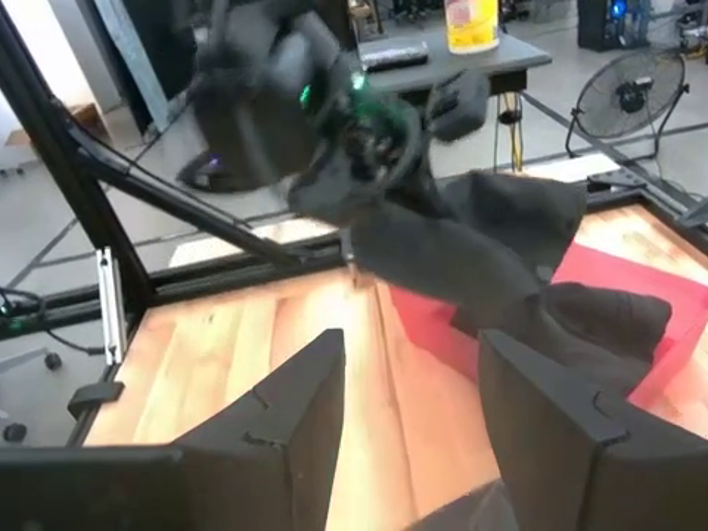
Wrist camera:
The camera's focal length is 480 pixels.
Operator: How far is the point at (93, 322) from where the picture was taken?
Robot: 710 millimetres.
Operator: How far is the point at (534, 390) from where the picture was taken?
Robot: 75 millimetres.
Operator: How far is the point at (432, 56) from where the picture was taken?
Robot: 1034 millimetres.
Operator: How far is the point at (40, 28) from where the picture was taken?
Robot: 4353 millimetres.
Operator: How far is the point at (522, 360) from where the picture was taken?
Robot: 85 millimetres.
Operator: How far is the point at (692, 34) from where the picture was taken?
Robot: 3745 millimetres.
